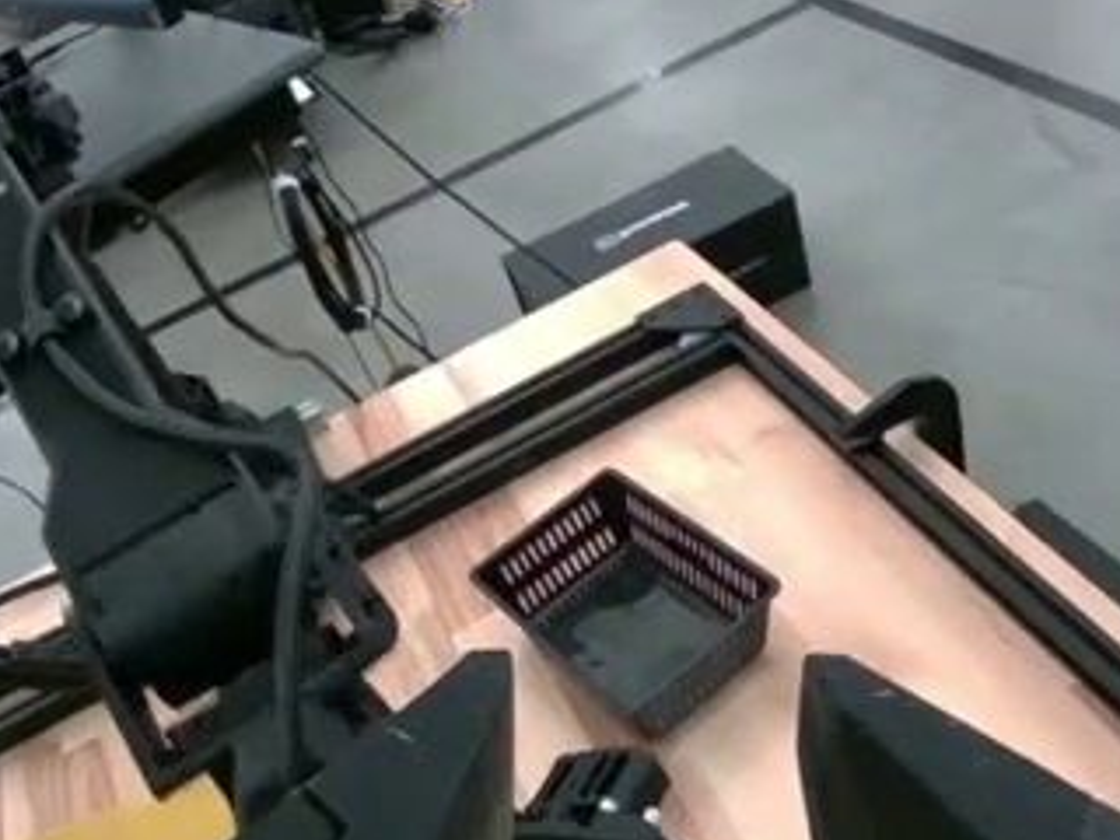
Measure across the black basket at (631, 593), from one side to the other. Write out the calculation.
True span ≈ 11.5 cm
Edge pixels: (561, 666), (697, 530)
Span in pixels = sqrt((697 - 561)^2 + (666 - 530)^2) = 192 px
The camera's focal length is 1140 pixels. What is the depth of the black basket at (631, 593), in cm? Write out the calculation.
Depth = focal length * true span / span in pixels = 1140 * 11.5 / 192 = 68.3 cm
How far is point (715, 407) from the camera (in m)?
0.793
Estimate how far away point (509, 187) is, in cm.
297.9
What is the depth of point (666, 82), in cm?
313.7
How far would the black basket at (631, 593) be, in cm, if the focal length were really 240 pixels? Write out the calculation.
Depth = focal length * true span / span in pixels = 240 * 11.5 / 192 = 14.4 cm
